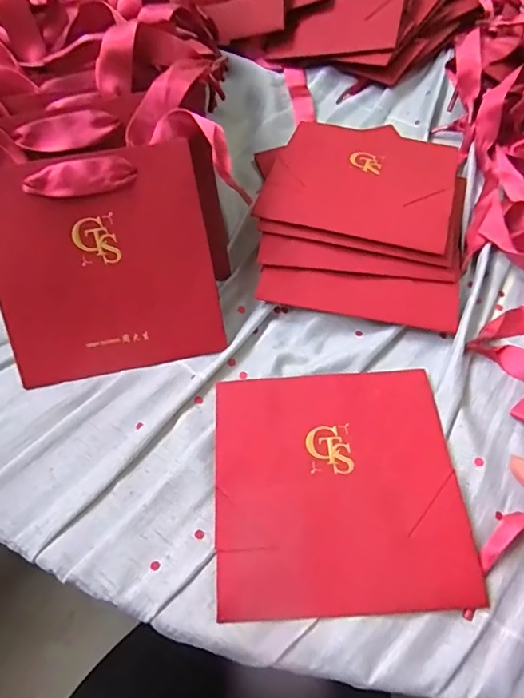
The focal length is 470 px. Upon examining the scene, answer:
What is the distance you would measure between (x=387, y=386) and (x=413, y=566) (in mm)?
108

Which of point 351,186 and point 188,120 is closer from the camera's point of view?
point 188,120

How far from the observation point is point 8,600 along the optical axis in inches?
35.97

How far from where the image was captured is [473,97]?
0.41 meters

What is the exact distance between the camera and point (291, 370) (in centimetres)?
32.2

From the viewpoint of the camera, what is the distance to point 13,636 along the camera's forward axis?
920 millimetres

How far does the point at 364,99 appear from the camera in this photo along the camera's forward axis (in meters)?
0.48

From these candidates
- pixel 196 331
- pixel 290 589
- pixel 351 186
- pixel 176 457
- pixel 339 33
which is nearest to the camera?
pixel 290 589

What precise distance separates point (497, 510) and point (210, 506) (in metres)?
0.17

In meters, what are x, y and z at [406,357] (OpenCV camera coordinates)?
(0.100, 0.006, 0.325)

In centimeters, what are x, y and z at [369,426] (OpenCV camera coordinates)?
(6.7, 4.8, 29.4)

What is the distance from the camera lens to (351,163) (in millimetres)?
385

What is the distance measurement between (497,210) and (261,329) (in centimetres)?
20.7

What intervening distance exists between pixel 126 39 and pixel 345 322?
22.8 cm

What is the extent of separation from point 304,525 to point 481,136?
1.181 ft

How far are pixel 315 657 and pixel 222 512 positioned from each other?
86mm

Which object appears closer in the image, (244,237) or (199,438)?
(199,438)

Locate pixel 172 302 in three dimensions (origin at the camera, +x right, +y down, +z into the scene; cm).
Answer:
(-6.1, -3.2, 32.0)

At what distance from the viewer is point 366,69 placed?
19.48 inches

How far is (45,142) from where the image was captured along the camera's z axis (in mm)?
295

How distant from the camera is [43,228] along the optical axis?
29.8 centimetres

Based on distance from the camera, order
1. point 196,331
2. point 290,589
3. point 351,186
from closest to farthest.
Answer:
point 290,589 → point 196,331 → point 351,186

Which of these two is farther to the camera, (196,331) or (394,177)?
(394,177)
